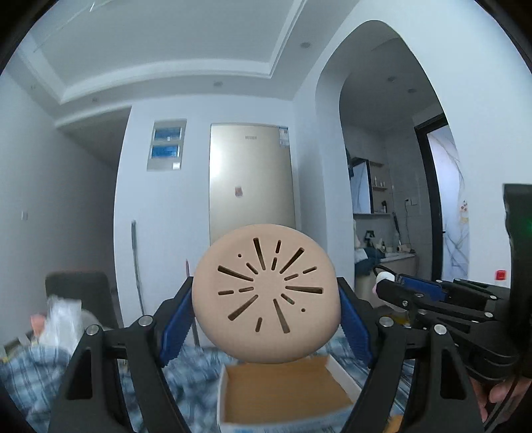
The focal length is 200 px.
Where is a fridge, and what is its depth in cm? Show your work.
Position in the image: (250, 166)
Edges: (209, 184), (292, 181)
Size in pixels = √((292 - 209)² + (184 - 181)²) = 83 px
Actual size ≈ 51.9 cm
Depth = focal length × actual size / size in pixels = 200 × 51.9 / 83 = 125.1 cm
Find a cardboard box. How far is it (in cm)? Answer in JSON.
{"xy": [309, 394], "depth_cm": 29.2}
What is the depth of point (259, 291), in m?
0.10
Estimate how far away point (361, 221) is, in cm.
195.6
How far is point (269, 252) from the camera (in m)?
0.11
